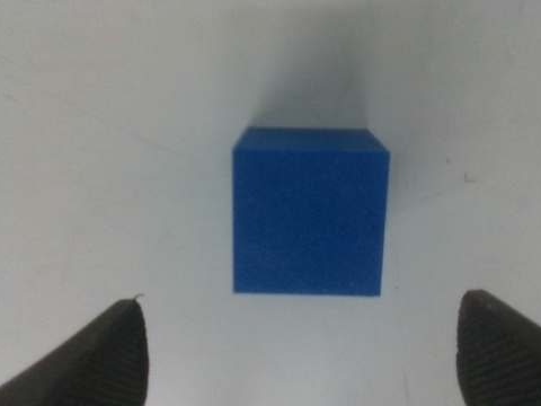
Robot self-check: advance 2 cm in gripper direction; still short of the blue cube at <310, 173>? Yes
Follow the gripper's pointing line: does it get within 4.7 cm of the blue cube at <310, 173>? Yes
